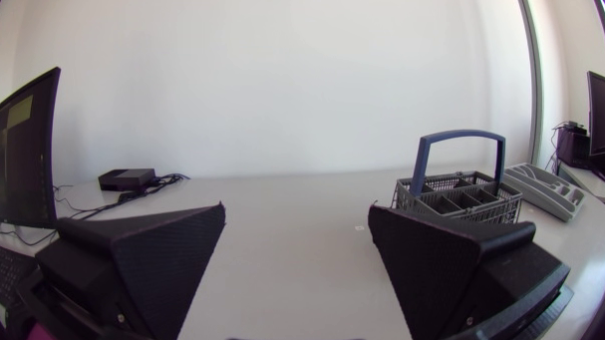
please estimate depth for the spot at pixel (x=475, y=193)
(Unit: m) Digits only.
0.327
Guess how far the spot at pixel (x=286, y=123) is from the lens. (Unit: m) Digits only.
0.770
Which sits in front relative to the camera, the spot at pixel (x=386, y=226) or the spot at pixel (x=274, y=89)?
spot at pixel (x=386, y=226)
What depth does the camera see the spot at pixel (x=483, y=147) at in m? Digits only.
0.853
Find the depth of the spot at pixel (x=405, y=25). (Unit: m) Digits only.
0.683
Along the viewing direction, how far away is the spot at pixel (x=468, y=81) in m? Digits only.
0.758
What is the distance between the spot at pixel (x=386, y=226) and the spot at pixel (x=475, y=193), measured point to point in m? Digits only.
0.370
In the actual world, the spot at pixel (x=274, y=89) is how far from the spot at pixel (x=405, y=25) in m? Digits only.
0.578
